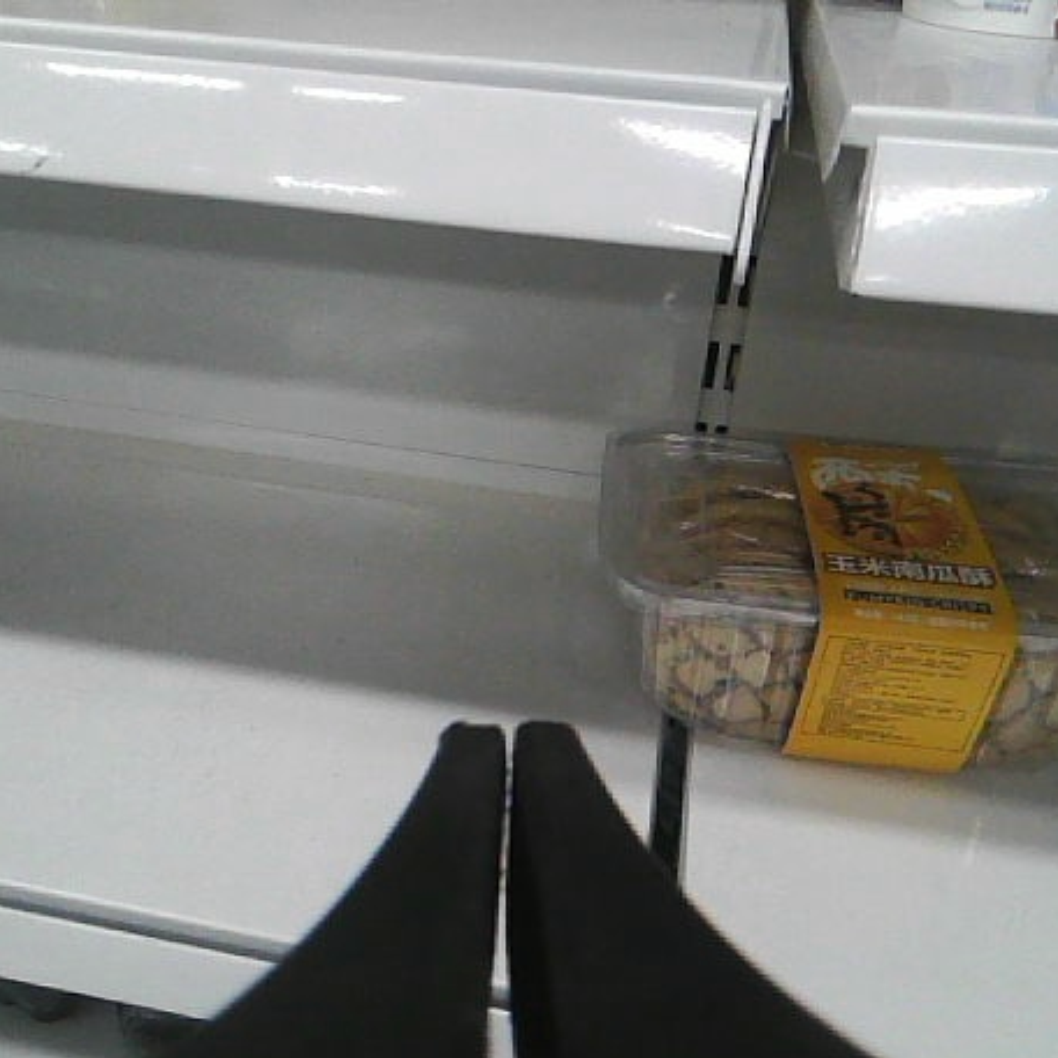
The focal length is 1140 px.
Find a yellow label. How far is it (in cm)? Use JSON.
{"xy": [917, 632], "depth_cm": 43.5}
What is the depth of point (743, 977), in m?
0.073
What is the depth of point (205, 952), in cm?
40.7
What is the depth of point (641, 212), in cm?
23.9
